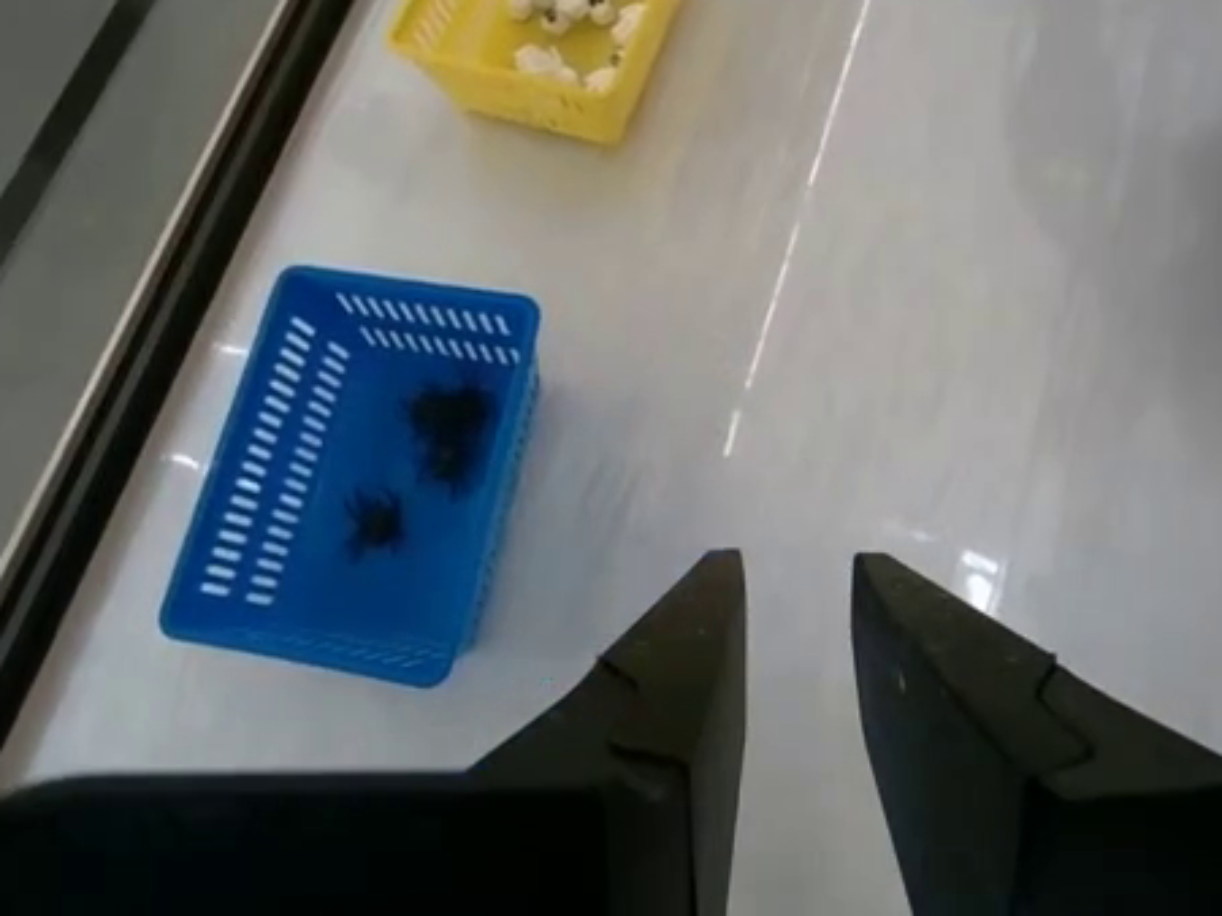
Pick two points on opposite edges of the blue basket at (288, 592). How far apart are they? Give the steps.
Actual span ≈ 15.1 cm
Opposite edges: (307, 663), (412, 284)
Span in pixels = √((412 − 307)² + (663 − 284)²) = 393 px
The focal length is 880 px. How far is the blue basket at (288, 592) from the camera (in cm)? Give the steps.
Distance from the camera = focal length × actual span ÷ span in pixels = 880 × 15.1 ÷ 393 = 33.8 cm
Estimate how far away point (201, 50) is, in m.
1.59
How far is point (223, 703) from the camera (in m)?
0.37
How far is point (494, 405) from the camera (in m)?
0.39
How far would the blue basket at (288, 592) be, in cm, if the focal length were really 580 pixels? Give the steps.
Distance from the camera = focal length × actual span ÷ span in pixels = 580 × 15.1 ÷ 393 = 22.3 cm
